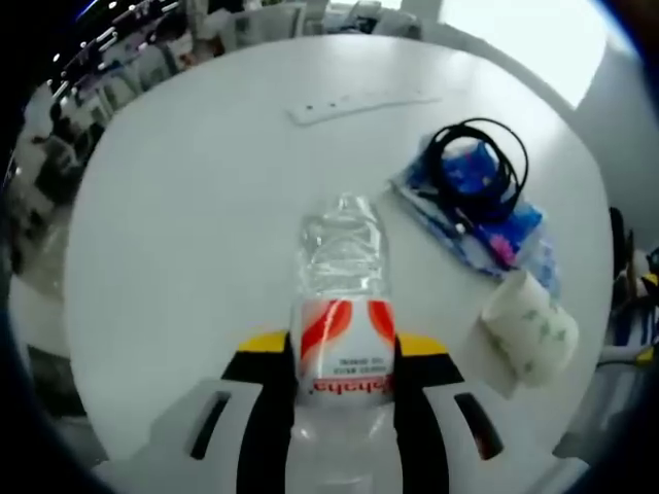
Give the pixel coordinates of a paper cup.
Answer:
(530, 329)

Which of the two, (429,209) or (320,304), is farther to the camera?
(429,209)

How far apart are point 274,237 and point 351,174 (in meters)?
0.095

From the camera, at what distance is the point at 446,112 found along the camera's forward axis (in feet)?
0.961

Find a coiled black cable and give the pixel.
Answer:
(479, 170)

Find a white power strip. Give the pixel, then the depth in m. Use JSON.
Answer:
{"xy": [360, 103], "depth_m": 0.273}

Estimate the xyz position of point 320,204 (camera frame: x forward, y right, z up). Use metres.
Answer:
(0.187, -0.015, 0.033)

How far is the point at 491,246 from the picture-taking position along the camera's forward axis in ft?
0.541

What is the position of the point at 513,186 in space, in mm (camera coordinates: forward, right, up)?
(167, 180, 57)

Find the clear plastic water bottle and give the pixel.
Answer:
[340, 309]

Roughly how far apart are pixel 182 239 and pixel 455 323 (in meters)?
0.245

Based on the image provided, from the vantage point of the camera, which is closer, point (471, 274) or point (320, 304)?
point (320, 304)

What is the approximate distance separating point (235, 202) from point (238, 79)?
341mm

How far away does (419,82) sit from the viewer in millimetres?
349

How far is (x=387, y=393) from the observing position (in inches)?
2.93

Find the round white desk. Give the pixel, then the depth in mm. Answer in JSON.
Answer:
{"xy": [184, 226], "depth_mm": 168}

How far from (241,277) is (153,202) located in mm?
155

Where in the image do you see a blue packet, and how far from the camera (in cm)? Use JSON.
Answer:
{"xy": [469, 221], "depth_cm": 17.0}

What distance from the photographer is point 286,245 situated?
16.8 centimetres

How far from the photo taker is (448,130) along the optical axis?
182 mm

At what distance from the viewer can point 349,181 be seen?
0.657 ft

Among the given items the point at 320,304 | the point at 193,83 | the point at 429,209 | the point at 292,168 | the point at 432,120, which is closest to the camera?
the point at 320,304

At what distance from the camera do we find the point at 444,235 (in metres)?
0.176
